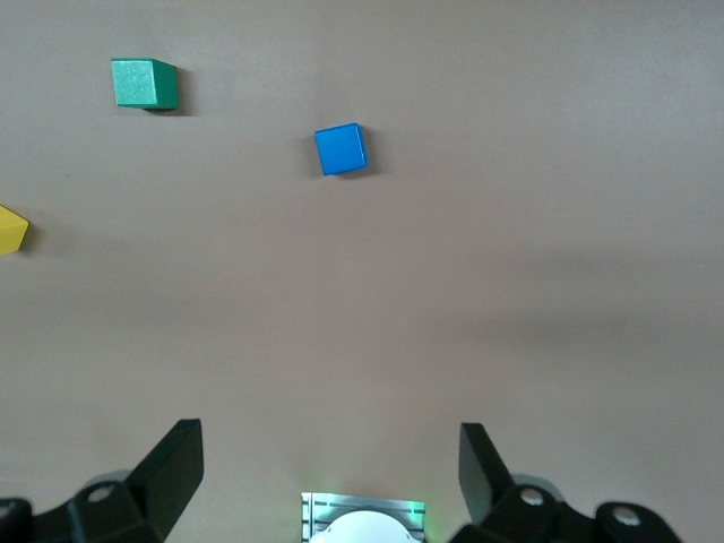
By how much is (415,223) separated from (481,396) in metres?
0.27

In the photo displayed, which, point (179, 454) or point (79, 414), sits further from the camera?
point (79, 414)

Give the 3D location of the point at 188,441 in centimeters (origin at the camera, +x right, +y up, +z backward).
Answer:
(-5.5, -5.3, -13.7)

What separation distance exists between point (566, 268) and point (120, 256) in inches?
23.38

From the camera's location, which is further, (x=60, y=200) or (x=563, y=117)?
(x=60, y=200)

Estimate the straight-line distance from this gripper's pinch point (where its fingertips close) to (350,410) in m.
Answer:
0.50

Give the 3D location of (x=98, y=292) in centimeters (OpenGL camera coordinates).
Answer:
(-37.4, -2.7, -61.2)

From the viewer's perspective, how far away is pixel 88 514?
9.8cm

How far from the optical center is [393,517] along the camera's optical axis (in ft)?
2.25

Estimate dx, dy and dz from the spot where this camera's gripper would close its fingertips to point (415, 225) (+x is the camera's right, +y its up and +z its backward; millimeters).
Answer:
(75, 120, -394)

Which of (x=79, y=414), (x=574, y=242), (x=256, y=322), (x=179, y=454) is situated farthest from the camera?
(x=79, y=414)

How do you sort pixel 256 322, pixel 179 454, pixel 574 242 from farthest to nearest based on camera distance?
1. pixel 256 322
2. pixel 574 242
3. pixel 179 454

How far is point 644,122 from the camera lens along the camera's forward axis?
507 millimetres

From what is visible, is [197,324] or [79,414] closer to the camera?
[197,324]

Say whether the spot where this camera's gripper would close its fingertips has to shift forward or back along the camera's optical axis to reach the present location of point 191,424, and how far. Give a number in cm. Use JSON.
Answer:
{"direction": "back", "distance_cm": 2.4}

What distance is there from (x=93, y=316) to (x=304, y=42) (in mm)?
474

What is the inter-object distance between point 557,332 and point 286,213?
392 mm

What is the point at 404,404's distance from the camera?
633 millimetres

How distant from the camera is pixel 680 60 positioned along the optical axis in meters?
0.49

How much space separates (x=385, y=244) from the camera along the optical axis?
567 millimetres

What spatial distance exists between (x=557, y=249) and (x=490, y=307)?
4.40 inches

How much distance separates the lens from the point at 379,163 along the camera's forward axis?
53.8 cm

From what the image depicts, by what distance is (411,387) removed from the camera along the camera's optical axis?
625 mm

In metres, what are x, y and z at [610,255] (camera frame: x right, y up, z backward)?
(0.312, 0.023, -0.553)

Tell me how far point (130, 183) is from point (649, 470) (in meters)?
0.83

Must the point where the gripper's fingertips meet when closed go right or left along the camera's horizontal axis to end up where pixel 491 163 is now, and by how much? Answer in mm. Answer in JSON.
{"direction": "right", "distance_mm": 165}

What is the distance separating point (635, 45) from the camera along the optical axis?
1.591 ft
